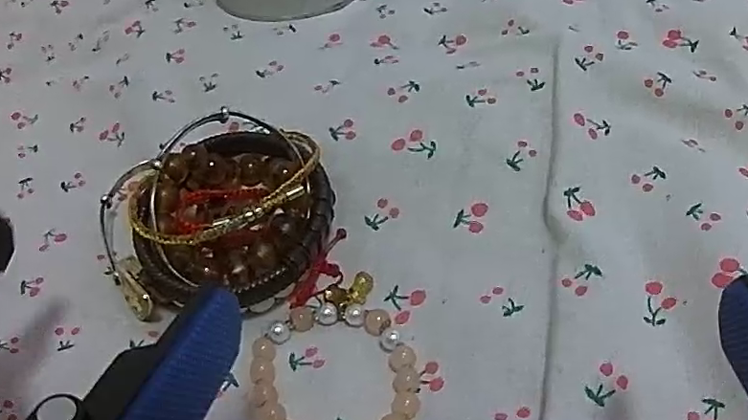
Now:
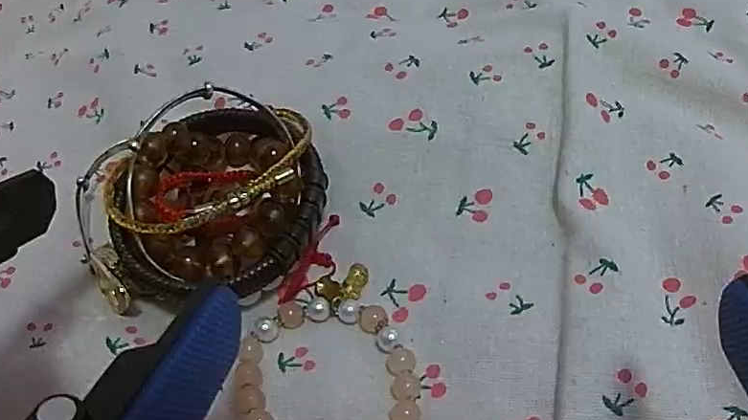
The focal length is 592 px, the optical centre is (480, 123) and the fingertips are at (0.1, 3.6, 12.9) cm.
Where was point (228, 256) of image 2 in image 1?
[243, 266]
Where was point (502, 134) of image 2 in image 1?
[496, 152]
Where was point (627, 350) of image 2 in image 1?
[611, 346]
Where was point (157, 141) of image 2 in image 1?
[178, 160]
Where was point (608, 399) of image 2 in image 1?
[590, 390]
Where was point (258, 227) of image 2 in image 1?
[271, 239]
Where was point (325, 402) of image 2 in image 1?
[332, 395]
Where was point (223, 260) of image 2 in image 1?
[239, 270]
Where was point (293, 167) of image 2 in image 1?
[303, 185]
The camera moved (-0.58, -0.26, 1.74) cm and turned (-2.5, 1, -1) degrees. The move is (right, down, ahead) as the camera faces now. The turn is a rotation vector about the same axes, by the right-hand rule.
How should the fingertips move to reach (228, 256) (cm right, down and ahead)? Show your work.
Match in image 1: (243, 266)
Lens distortion: large, but it has little effect on this depth
With the camera's turn undone = (243, 266) rotated by (2.5, -1, 1) degrees = (231, 236)
Shift in y = 236 - 256 = -20 px
Pixels from centre = 236 - 123 = 113 px
Depth = (focal length * move down - pixels from centre * move ahead) / shift = (592 * (-0.26) - 113 * 1.74) / (-20) = (-153.92 - 196.62) / (-20) = -350.54 / (-20) = 17.5 cm
Right of the camera: about -8.2 cm
Down from the camera: about 4.3 cm
Offset = (right, down, depth) - fingertips = (-8.2, 4.3, 17.5) - (0.1, 3.6, 12.9) = (-8.3, 0.7, 4.6) cm
Is that point where the fingertips would close? no
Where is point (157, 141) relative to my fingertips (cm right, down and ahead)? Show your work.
Match in image 1: (178, 160)
Lens distortion: too large to triangulate
Estimated depth: about 18.2 cm
Right of the camera: about -11.1 cm
Down from the camera: about 0.6 cm
Offset = (right, down, depth) - fingertips = (-11.1, 0.6, 18.2) - (0.1, 3.6, 12.9) = (-11.2, -3.0, 5.3) cm
Is that point where the fingertips would close? no
